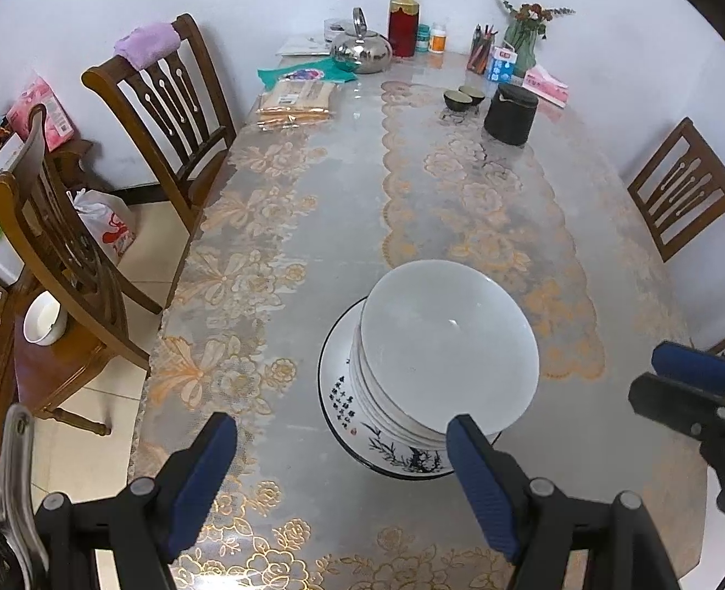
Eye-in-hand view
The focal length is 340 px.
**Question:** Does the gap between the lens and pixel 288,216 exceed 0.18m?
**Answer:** yes

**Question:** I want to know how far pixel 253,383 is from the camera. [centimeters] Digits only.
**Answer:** 31.8

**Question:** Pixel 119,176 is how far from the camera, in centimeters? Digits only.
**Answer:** 128.8

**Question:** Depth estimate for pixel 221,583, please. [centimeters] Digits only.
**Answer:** 20.9

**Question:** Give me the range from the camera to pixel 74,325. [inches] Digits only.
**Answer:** 25.9

